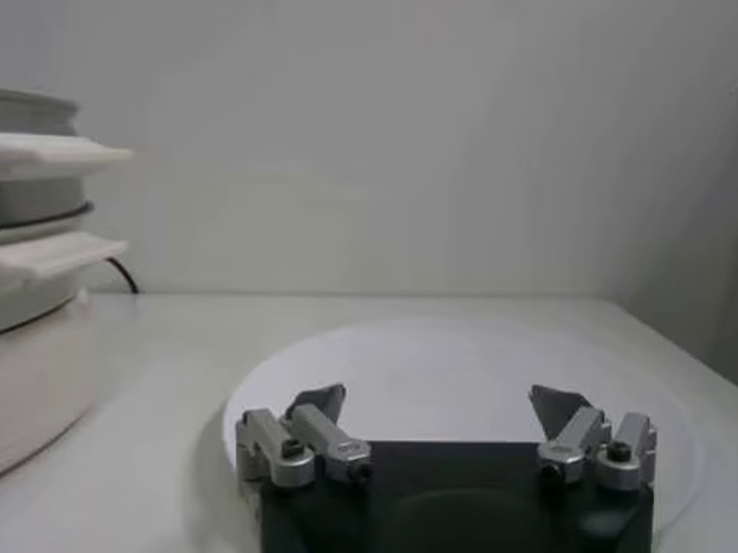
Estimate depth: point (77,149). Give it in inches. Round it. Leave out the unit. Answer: 11
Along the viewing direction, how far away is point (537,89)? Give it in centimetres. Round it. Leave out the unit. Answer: 61
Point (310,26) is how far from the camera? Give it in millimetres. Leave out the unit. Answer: 601
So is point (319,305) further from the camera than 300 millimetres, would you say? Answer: yep
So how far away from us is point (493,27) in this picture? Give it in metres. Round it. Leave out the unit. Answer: 0.59
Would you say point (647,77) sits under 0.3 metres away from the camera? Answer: nope
